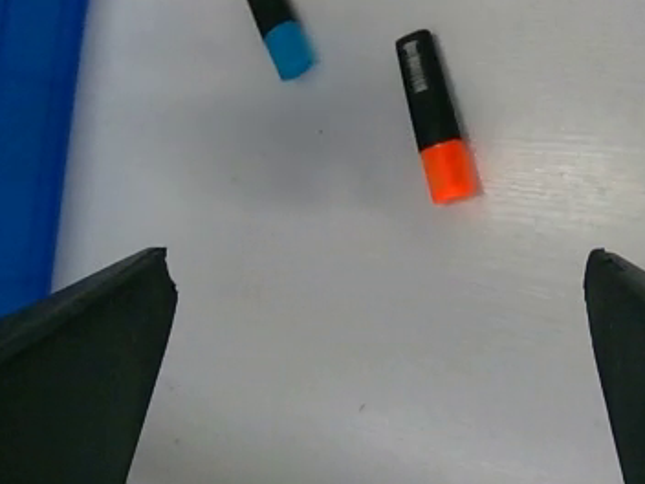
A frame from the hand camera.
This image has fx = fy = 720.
Question: I want the one farther from the camera, the surface at (579, 462) or the surface at (367, 453).
Answer: the surface at (367, 453)

Question: Could you estimate how far the surface at (213, 197) is from the camera?
Answer: 52.7 cm

Question: How long would a straight line from the surface at (218, 147) to the surface at (579, 462) be?
Answer: 31.5 cm

Question: What distance is the surface at (218, 147) from the camera at?
Answer: 52.4 cm

Question: Is the surface at (301, 2) farther from the camera than the surface at (33, 217), or is it the other way around?
Answer: the surface at (33, 217)

Question: Find the real distance, not the image one, between the surface at (33, 217) and the surface at (213, 197).
Answer: 16.8 cm

Question: Calculate the distance from the surface at (301, 2) to the surface at (367, 453).
Answer: 29.8 cm

Question: Tell me the distance from the viewpoint to the surface at (383, 301).
Answer: 45.1 cm

